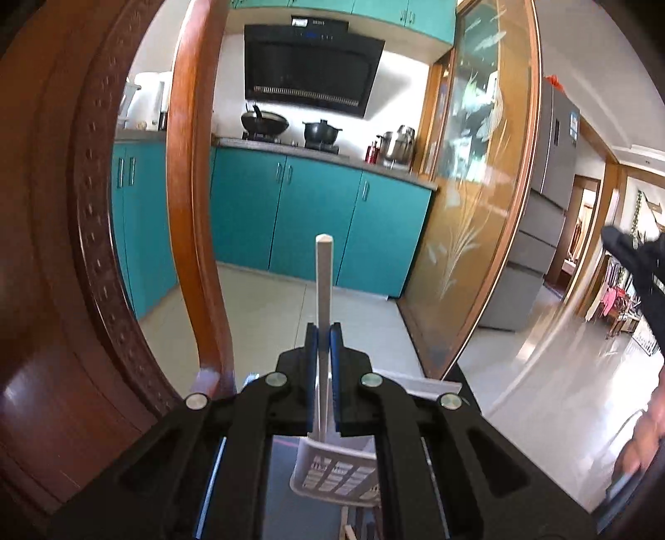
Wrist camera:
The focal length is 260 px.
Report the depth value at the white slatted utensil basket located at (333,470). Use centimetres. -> 14.5 centimeters.
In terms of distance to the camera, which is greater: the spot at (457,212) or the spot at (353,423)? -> The spot at (457,212).
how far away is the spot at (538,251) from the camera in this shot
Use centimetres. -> 125.7 centimeters.
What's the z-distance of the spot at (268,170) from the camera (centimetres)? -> 131.7 centimeters.
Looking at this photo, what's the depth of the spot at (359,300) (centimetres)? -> 157.2 centimeters.
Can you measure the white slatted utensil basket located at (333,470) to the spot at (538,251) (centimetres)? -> 184.1 centimeters.
